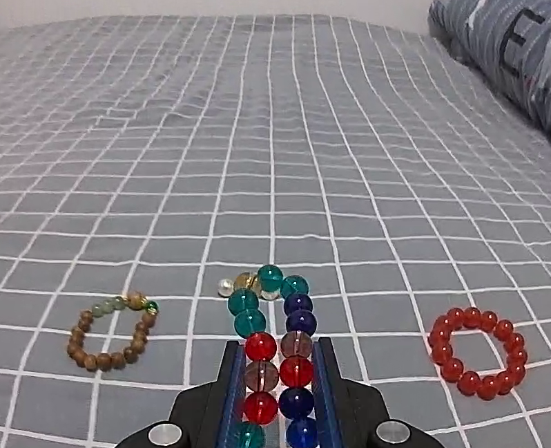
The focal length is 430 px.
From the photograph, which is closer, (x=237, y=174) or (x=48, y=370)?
(x=48, y=370)

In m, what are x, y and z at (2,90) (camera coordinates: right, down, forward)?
(-0.543, -0.277, 0.693)

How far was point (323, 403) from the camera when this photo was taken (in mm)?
87

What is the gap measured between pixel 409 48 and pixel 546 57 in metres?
0.414

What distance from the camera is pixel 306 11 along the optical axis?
1058mm

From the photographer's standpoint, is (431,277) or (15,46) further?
(15,46)

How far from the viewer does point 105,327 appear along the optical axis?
246 millimetres

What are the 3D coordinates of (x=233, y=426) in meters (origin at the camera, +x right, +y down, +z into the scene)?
(-0.009, 0.042, 0.081)

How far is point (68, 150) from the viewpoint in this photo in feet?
1.578

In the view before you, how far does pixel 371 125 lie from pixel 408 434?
1.937 ft

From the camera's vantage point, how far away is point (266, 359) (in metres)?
0.119

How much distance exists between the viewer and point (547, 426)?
0.198 m

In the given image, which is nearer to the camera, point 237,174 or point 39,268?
point 39,268

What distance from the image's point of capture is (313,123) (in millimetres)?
603

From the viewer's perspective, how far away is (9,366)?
207mm

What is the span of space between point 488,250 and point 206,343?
26.4 centimetres

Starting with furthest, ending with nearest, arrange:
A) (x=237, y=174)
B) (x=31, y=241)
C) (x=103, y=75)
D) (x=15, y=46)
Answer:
1. (x=15, y=46)
2. (x=103, y=75)
3. (x=237, y=174)
4. (x=31, y=241)

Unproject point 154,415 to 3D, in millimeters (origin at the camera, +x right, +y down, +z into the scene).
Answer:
(-63, 98, 198)

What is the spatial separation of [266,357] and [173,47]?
90.2cm

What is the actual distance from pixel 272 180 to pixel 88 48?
0.699 metres

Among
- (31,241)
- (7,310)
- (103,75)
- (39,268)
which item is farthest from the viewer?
(103,75)

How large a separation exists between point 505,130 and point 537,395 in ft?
1.978

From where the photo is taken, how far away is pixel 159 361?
0.226 metres
